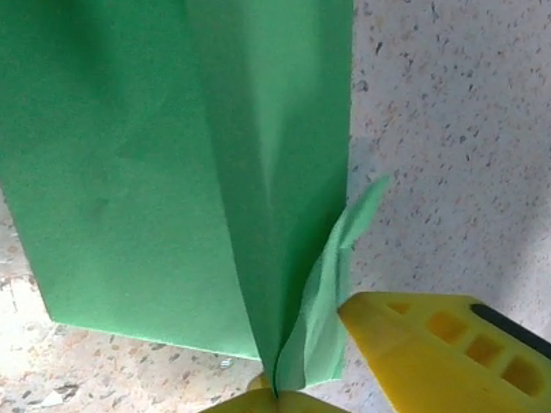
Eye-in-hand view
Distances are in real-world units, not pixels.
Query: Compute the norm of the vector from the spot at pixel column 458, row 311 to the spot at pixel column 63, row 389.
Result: Around 11.1 centimeters.
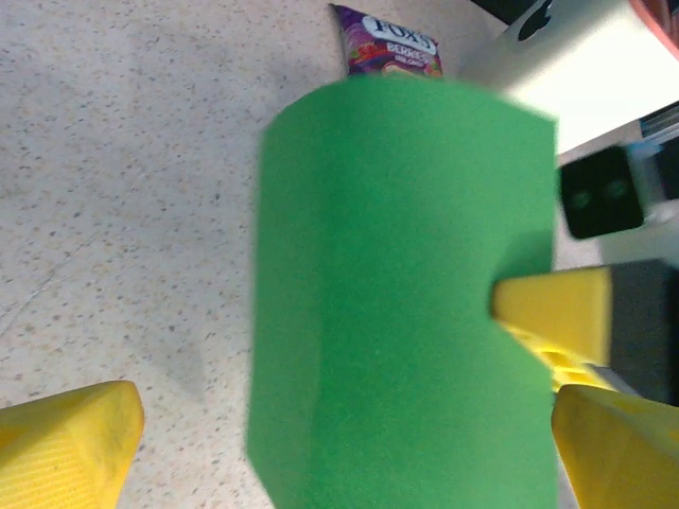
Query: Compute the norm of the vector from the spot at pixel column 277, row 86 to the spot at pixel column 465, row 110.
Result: Around 26.1 centimeters.
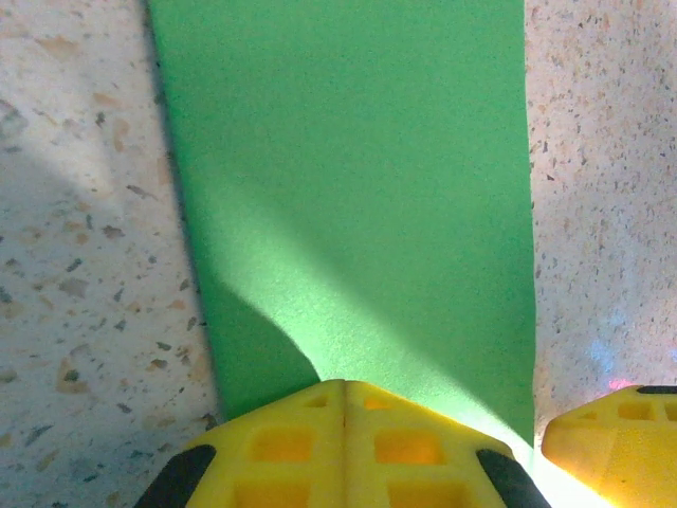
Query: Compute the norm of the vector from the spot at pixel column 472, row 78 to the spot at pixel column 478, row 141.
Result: Around 1.6 centimeters.
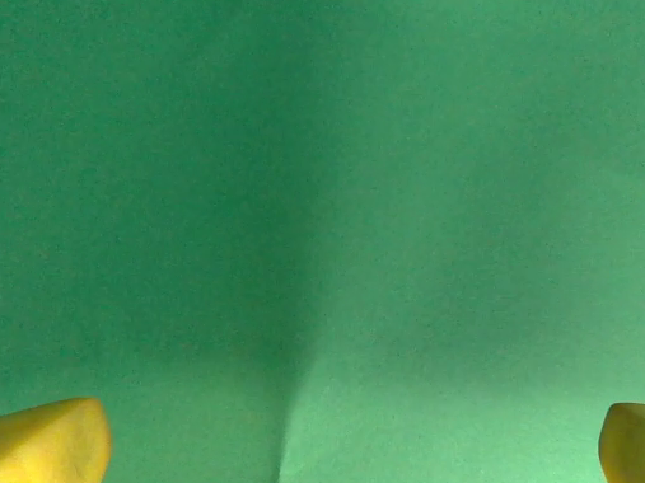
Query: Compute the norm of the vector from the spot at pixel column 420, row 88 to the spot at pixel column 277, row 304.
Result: Around 5.7 centimeters.
